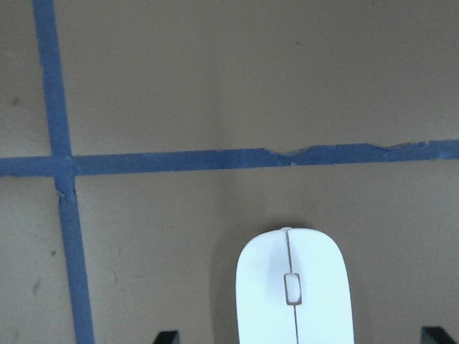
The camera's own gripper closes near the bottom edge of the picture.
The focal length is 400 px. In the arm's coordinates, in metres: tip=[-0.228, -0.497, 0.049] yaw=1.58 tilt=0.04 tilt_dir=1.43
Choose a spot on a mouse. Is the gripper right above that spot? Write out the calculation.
Mouse: pixel (294, 324)
Going straight down, the gripper lands at: (290, 305)
Offset right in the picture ≈ 0.002 m
Offset up in the picture ≈ -0.009 m
Picture right, in the arm's axes = (cos(yaw), sin(yaw)) = (cos(1.58), sin(1.58)) = (-0.009, 1.000)
Picture up, in the arm's axes = (-sin(yaw), cos(yaw)) = (-1.000, -0.009)
Move = offset right · picture right + offset up · picture up = 0.002 · (-0.009, 1.000) + (-0.009) · (-1.000, -0.009) = (0.009, 0.002) m
New position = tip + move = (-0.228, -0.497) + (0.009, 0.002) = (-0.219, -0.495) m
Distance to move = √(0.009² + 0.002²) = 0.009 m
Lined up (within 0.02 m)? 0.009 < 0.02, so yes
